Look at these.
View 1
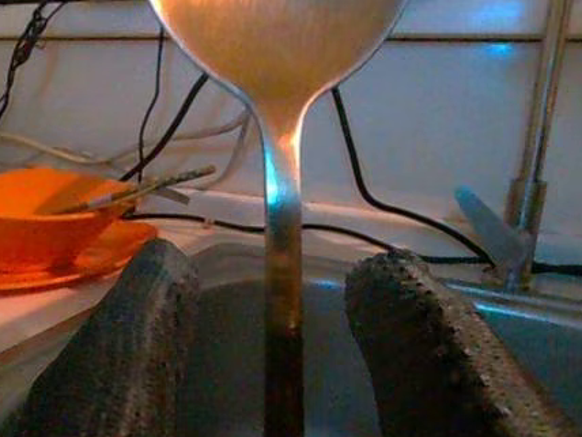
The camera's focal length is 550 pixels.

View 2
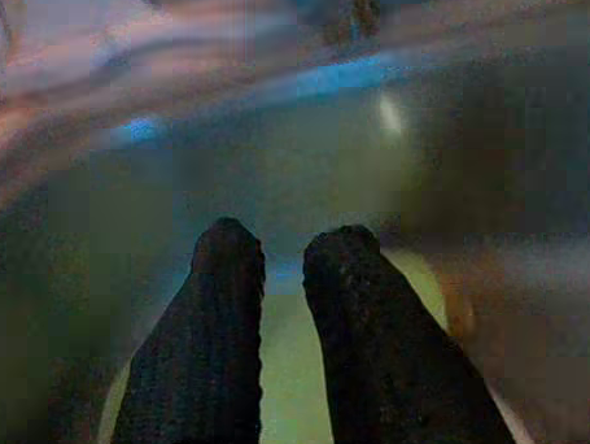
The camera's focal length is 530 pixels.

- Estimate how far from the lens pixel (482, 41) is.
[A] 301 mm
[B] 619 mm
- [A] 301 mm
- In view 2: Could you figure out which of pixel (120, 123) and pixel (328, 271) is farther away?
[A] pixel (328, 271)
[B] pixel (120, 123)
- [B] pixel (120, 123)
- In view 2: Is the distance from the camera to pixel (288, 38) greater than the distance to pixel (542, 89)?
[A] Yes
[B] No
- [A] Yes
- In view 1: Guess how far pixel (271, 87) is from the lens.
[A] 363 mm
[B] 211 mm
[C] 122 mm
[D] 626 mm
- [C] 122 mm
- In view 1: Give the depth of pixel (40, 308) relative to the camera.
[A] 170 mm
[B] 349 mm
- [B] 349 mm
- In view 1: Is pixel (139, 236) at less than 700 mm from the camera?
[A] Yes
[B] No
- [A] Yes
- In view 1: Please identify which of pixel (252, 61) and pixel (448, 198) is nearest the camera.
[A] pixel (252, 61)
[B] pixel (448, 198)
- [A] pixel (252, 61)
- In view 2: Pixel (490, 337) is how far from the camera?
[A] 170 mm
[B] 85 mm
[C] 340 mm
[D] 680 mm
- [C] 340 mm
